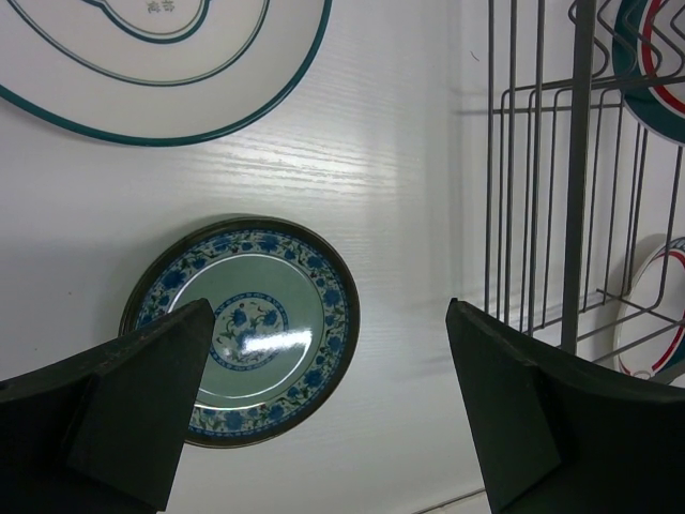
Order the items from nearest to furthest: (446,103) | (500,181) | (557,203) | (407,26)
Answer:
(407,26) → (446,103) → (500,181) → (557,203)

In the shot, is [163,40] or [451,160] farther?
[451,160]

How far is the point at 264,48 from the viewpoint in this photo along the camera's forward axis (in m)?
0.242

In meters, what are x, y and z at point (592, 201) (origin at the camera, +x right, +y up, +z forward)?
(0.240, 0.054, 0.406)

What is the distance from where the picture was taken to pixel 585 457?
6.5cm

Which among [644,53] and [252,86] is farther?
[644,53]

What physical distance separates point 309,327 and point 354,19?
0.204 m

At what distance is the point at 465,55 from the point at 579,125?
0.121 metres

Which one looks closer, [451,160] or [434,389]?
[451,160]

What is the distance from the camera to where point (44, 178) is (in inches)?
8.23

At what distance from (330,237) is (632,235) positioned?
35.8 centimetres

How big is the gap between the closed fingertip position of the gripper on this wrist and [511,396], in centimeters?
7.2

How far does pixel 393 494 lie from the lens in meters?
0.366

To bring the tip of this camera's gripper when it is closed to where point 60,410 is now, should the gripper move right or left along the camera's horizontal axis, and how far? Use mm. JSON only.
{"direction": "left", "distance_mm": 42}

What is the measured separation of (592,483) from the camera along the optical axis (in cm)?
6.6

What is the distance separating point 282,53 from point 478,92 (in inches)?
6.34

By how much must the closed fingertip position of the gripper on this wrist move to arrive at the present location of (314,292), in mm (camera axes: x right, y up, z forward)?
(-15, -5, 138)

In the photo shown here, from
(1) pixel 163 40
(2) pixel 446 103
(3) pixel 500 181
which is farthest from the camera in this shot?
(3) pixel 500 181

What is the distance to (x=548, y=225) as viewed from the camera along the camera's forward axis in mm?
386

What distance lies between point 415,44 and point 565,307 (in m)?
0.202

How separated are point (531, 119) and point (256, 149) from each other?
23.9 cm

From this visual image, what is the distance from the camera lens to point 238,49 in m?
0.235

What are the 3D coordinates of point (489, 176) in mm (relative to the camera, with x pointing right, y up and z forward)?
(118, 67, 343)

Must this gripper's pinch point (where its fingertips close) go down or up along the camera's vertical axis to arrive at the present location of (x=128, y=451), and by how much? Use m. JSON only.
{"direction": "down", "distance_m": 0.025}

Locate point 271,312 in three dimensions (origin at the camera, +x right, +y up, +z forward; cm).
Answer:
(-5.0, -3.6, 27.7)

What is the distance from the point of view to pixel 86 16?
0.203m

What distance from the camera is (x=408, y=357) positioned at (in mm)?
343
